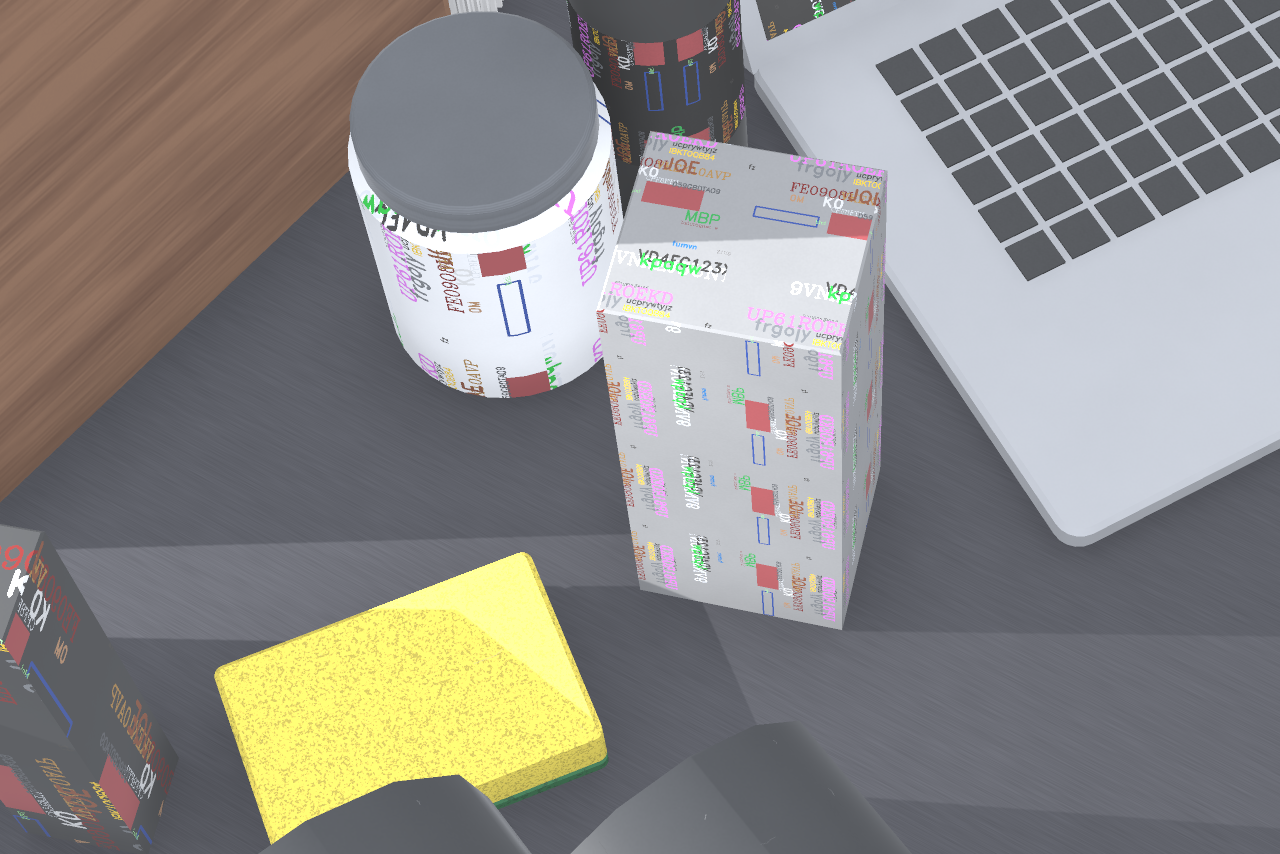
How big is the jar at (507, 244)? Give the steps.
Actual size ≈ 14.2 cm
Endpoints: (443, 17), (549, 389)
Size in pixels = √((549 − 443)² + (389 − 17)²) = 387 px
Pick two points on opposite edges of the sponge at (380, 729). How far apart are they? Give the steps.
Actual size ≈ 11.3 cm
Endpoints: (249, 779), (572, 656)
Size in pixels = √((572 − 249)² + (779 − 656)²) = 346 px
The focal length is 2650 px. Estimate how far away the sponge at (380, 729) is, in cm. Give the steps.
Distance = focal length × actual size ÷ size in pixels = 2650 × 11.3 ÷ 346 = 86.5 cm
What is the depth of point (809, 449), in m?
0.80
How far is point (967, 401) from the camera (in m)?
0.94
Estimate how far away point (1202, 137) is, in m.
0.98
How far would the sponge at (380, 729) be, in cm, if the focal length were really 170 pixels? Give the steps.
Distance = focal length × actual size ÷ size in pixels = 170 × 11.3 ÷ 346 = 5.6 cm
